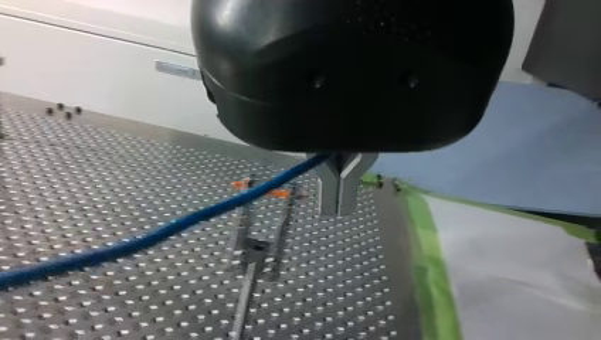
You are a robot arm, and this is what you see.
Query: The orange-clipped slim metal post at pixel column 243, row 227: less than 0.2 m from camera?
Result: No
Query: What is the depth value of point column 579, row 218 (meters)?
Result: Its depth is about 0.737 m.
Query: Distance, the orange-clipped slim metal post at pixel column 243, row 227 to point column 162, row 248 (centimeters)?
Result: roughly 21.6 cm
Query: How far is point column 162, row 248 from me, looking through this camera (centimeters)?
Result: Estimated at 43.1 cm.
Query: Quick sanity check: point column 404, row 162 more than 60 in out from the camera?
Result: No
